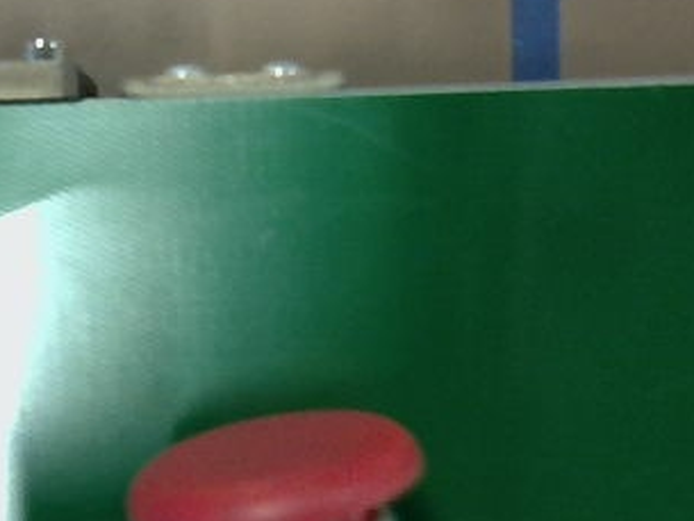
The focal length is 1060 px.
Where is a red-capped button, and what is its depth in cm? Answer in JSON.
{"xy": [269, 481], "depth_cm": 13.3}
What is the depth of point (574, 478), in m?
0.160
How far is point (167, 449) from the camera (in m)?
0.157
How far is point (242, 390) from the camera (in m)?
0.160
